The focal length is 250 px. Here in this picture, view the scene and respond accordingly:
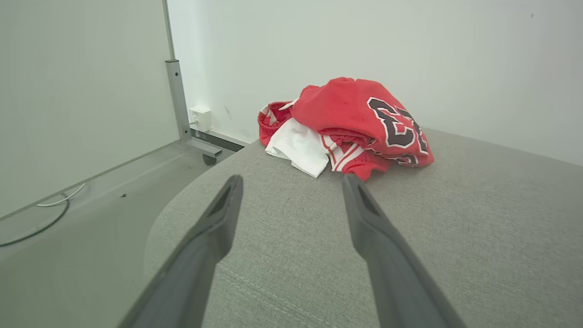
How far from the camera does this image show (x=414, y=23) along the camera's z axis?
0.627 meters

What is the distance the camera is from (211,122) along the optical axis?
1.106 m

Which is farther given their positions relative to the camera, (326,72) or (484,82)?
(326,72)

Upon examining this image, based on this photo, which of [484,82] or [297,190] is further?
[484,82]

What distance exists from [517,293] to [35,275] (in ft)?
3.126

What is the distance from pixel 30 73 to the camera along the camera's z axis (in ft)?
1.939

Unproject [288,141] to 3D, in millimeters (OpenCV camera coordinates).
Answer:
(-4, -35, 378)

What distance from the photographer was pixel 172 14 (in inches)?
35.78

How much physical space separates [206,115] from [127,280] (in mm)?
698

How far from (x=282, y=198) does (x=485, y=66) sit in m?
0.613

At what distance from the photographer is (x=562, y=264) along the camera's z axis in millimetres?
224

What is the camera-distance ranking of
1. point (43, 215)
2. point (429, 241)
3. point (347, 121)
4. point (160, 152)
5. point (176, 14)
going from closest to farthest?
1. point (429, 241)
2. point (347, 121)
3. point (43, 215)
4. point (176, 14)
5. point (160, 152)

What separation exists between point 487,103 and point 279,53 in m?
0.608

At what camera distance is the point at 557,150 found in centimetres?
57.1

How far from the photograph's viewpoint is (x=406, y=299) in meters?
0.060

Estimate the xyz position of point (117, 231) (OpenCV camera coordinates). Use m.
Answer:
(-0.540, 0.208, 0.745)

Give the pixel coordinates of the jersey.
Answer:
(351, 121)

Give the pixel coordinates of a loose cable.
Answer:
(30, 236)

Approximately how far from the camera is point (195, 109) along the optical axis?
1076 millimetres
